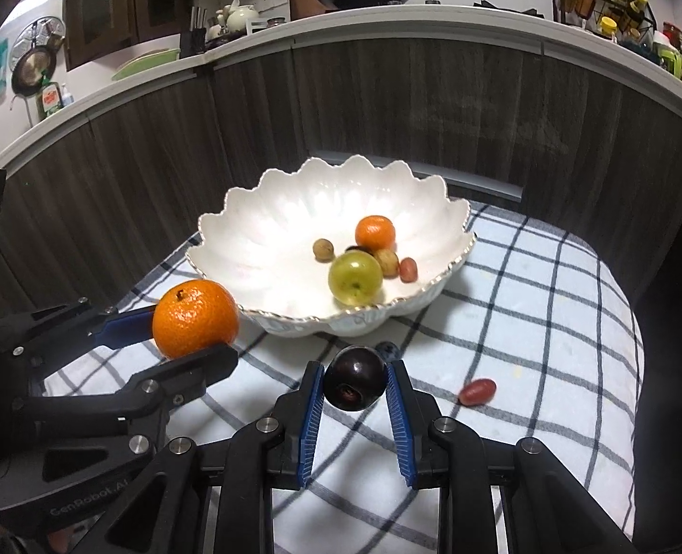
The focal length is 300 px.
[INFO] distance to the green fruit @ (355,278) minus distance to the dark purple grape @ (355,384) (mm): 140
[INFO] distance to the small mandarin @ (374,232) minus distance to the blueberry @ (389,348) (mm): 77
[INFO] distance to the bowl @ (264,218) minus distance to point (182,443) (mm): 300
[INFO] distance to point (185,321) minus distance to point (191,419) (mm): -78
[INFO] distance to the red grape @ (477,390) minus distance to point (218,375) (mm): 61
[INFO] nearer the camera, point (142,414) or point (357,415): point (142,414)
